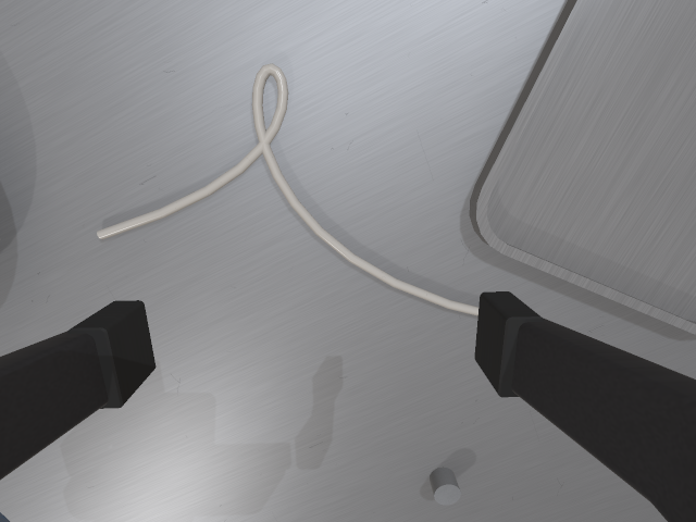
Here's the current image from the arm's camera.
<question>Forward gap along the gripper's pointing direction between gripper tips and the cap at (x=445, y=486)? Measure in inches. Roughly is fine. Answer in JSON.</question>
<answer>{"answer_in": 4}</answer>
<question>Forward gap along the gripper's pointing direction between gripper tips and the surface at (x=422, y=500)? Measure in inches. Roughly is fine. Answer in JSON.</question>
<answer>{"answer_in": 5}</answer>
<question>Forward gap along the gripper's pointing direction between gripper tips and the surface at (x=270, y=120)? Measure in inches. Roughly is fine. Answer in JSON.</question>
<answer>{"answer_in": 5}</answer>
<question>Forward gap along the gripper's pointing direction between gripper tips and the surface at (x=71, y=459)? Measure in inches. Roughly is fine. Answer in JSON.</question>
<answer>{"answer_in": 5}</answer>
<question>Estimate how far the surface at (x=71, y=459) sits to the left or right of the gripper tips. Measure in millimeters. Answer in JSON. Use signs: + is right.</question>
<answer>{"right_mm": -200}</answer>
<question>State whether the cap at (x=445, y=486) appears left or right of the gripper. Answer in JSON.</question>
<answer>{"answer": "right"}</answer>
